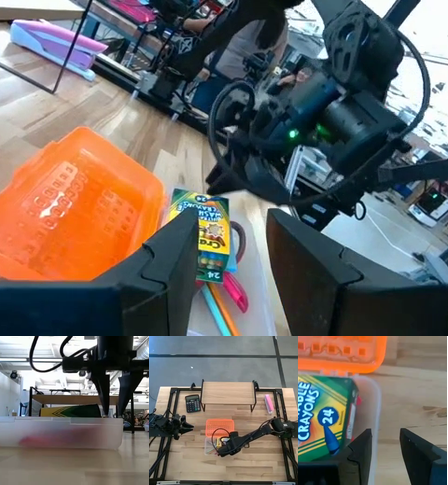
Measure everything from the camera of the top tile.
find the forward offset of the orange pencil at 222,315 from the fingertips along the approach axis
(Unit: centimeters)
15.1 cm
